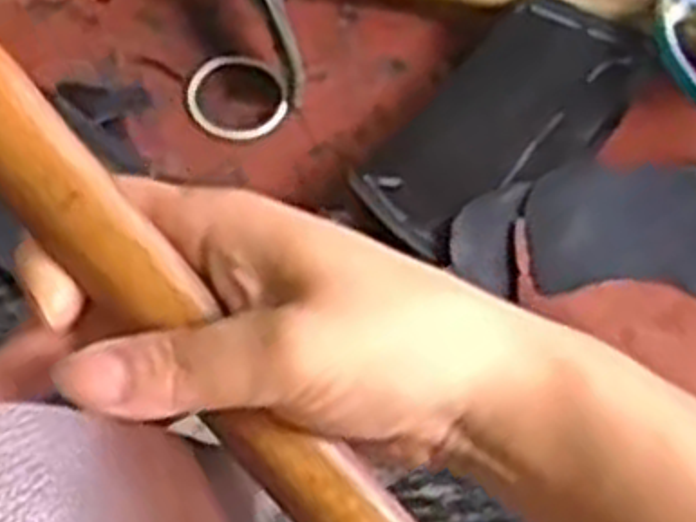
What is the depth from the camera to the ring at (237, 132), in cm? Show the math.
Opposite edges: (184, 99), (289, 99)
Real size across the view ≈ 4.6 cm
Size in pixels = 289 − 184 = 105 px
Focal length ≈ 1320 px
Distance = focal length × real size / size in pixels = 1320 × 4.6 / 105 = 57.8 cm
